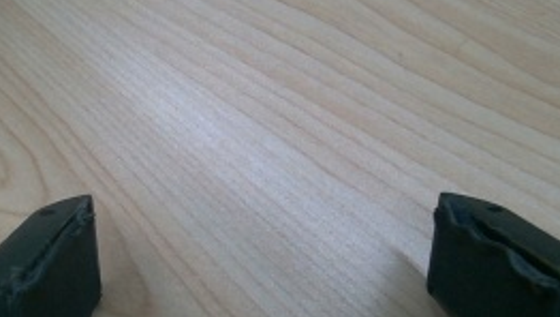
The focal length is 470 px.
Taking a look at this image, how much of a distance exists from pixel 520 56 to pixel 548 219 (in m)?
0.055

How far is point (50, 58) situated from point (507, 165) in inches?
5.13

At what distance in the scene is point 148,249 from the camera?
104 millimetres

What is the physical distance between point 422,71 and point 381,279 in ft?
0.219

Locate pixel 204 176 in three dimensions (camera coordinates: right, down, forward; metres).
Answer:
(-0.019, 0.005, 0.116)

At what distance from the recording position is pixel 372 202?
0.384 feet

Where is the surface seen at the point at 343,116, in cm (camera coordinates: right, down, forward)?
(1.7, -1.1, 13.1)

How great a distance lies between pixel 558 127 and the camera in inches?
5.35

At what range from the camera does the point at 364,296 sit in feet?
0.339

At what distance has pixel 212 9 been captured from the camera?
150 millimetres

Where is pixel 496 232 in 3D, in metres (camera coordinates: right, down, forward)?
(0.033, 0.011, 0.074)

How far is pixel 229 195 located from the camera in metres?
0.114

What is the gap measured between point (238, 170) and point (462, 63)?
0.077 meters

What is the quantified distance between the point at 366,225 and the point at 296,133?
0.031 meters

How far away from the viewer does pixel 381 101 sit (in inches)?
5.33

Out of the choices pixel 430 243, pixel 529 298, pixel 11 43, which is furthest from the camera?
pixel 11 43

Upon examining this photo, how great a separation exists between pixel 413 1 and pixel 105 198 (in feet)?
0.383

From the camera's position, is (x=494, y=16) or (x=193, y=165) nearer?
(x=193, y=165)

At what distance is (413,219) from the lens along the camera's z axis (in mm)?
115

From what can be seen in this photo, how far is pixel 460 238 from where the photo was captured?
0.080m

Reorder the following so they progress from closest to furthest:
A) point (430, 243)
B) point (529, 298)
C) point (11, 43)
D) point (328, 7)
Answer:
point (529, 298), point (430, 243), point (11, 43), point (328, 7)

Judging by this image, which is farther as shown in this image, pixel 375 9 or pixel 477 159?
pixel 375 9

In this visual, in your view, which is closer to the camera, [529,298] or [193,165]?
[529,298]
